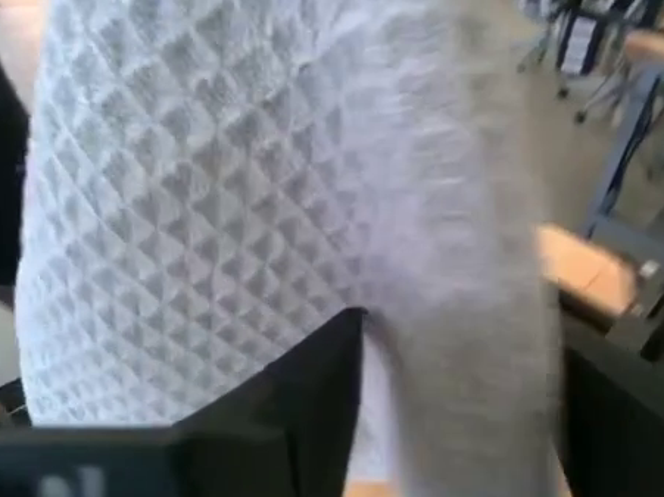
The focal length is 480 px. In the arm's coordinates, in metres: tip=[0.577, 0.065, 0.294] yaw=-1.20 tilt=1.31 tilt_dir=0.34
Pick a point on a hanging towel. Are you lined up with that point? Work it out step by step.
Hanging towel: pixel (460, 365)
Going straight down, the gripper lands at: (436, 344)
Error right in the picture ≈ 0.001 m
Error up in the picture ≈ -0.017 m
Picture right, in the arm's axes = (cos(yaw), sin(yaw)) = (cos(-1.20), sin(-1.20)) = (0.362, -0.932)
Picture up, in the arm's axes = (-sin(yaw), cos(yaw)) = (0.932, 0.362)
Move = error right × picture right + error up × picture up = 0.001 × (0.362, -0.932) + (-0.017) × (0.932, 0.362) = (-0.015, -0.007) m
New position = tip + move = (0.577, 0.065) + (-0.015, -0.007) = (0.562, 0.058) m
Length of the move = √((-0.015)² + (-0.007)²) = 0.017 m
Lined up (within 0.02 m)? 0.017 < 0.02, so yes
